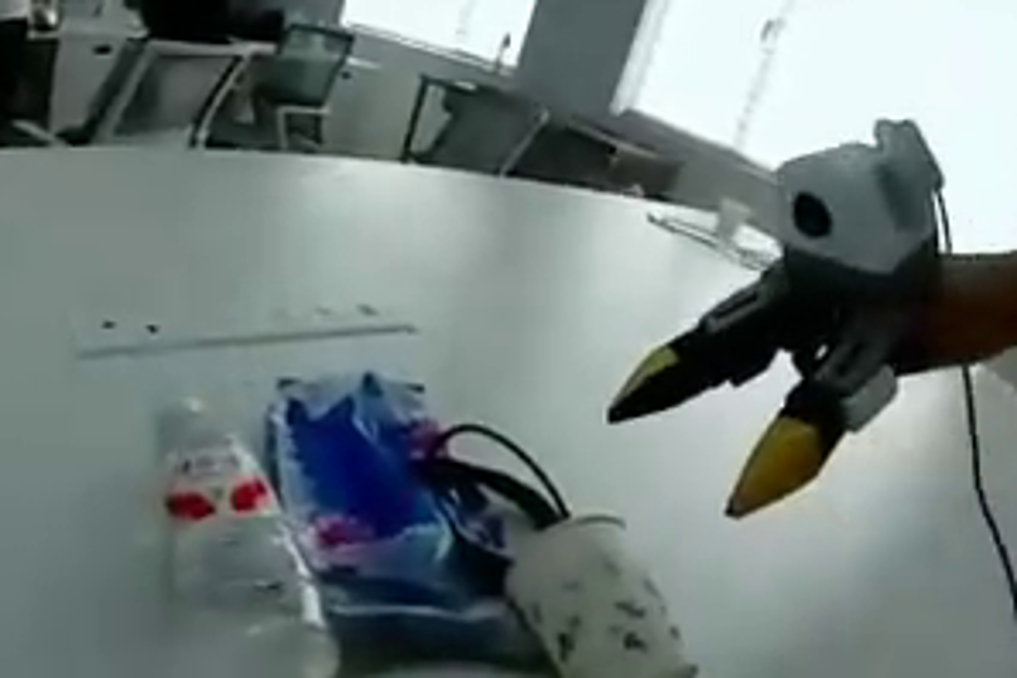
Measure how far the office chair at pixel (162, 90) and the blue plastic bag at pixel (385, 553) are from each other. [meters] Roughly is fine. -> 1.73
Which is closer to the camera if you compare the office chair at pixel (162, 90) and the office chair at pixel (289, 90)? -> office chair at pixel (162, 90)
